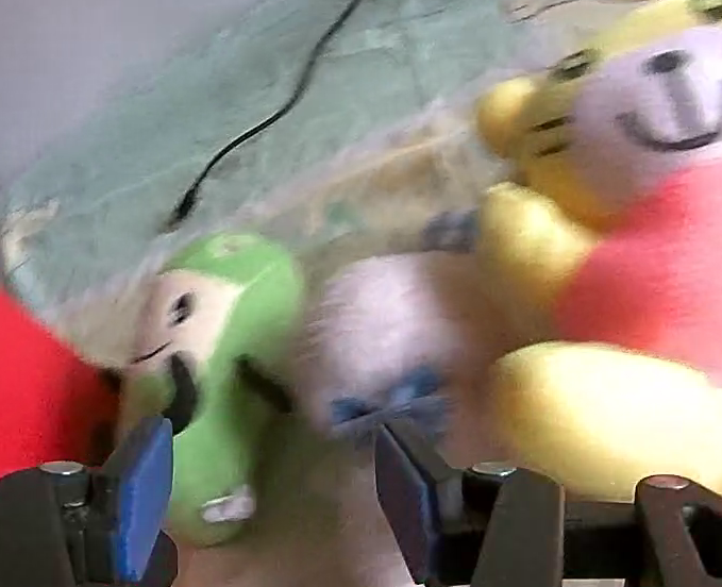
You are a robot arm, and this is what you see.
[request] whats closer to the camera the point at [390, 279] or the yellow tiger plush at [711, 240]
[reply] the yellow tiger plush at [711, 240]
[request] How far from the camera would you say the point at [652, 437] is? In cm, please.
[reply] approximately 16.0cm
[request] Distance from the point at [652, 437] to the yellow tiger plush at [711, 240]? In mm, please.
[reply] approximately 54mm
